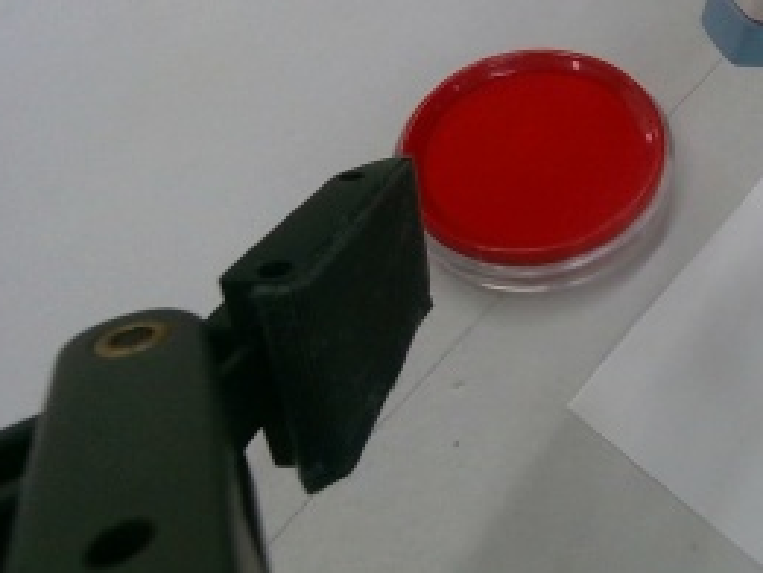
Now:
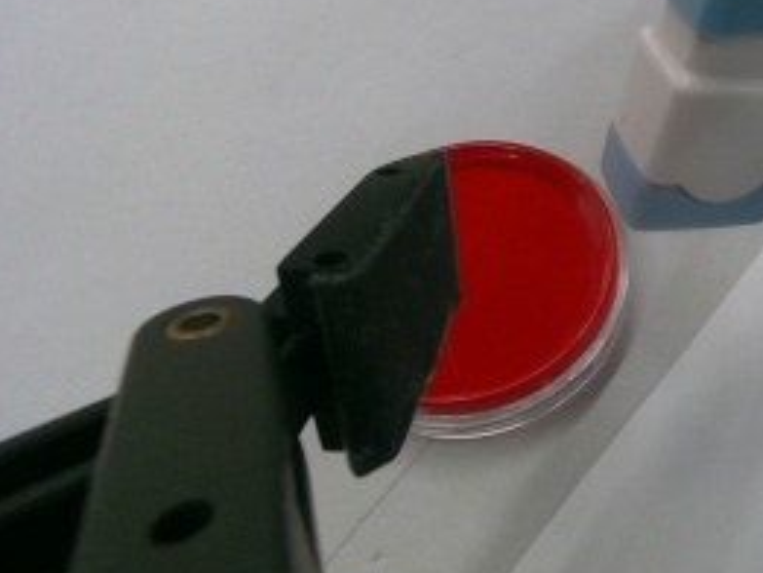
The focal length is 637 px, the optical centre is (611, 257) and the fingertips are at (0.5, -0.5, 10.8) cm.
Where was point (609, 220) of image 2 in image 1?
[654, 110]
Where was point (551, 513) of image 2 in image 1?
[605, 352]
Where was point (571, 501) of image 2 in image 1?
[622, 343]
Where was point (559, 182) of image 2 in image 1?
[604, 82]
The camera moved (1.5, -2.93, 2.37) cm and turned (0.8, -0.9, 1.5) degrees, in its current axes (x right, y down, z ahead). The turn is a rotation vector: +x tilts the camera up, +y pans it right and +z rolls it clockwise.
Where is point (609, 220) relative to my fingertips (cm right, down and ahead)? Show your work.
In image 1: (654, 110)
Lens distortion: small
Without the rotation = (654, 110) rotated by (-0.8, 0.9, -1.5) degrees = (660, 118)
Shift in y = 118 - 220 = -102 px
Pixels from centre = 118 - 257 = -139 px
Depth = (focal length * move down - pixels from centre * move ahead) / shift = (637 * (-2.93) - (-139) * 2.37) / (-102) = (-1866.41 - (-329.43)) / (-102) = -1536.98 / (-102) = 15.1 cm
Right of the camera = (x - centre x) * depth / focal length = (609 - 611) * 15.1 / 637 = 0.0 cm
Down from the camera = (y - centre y) * depth / focal length = (220 - 257) * 15.1 / 637 = -0.9 cm
From the fingertips = (right, down, depth) - fingertips = (0.0, -0.9, 15.1) - (0.5, -0.5, 10.8) = (-0.5, -0.4, 4.3) cm
Between the fingers? no
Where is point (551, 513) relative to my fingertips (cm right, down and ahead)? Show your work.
In image 1: (605, 352)
Lens distortion: small
Without the rotation = (605, 352) rotated by (-0.8, 0.9, -1.5) degrees = (618, 361)
Shift in y = 361 - 513 = -152 px
Pixels from centre = 361 - 257 = 104 px
Depth = (focal length * move down - pixels from centre * move ahead) / shift = (637 * (-2.93) - 104 * 2.37) / (-152) = (-1866.41 - 246.48) / (-152) = -2112.89 / (-152) = 13.9 cm
Right of the camera = (x - centre x) * depth / focal length = (551 - 611) * 13.9 / 637 = -1.3 cm
Down from the camera = (y - centre y) * depth / focal length = (513 - 257) * 13.9 / 637 = 5.6 cm
From the fingertips = (right, down, depth) - fingertips = (-1.3, 5.6, 13.9) - (0.5, -0.5, 10.8) = (-1.8, 6.1, 3.1) cm
Between the fingers? no
